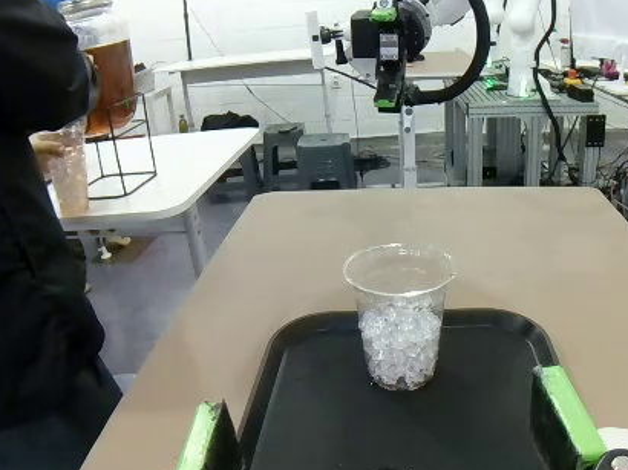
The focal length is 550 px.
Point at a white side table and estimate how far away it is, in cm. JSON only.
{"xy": [169, 166], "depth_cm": 109.2}
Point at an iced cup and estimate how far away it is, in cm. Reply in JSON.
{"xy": [400, 319], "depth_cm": 42.2}
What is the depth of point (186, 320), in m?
0.58
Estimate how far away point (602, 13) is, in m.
2.23
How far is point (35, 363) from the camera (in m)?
0.47
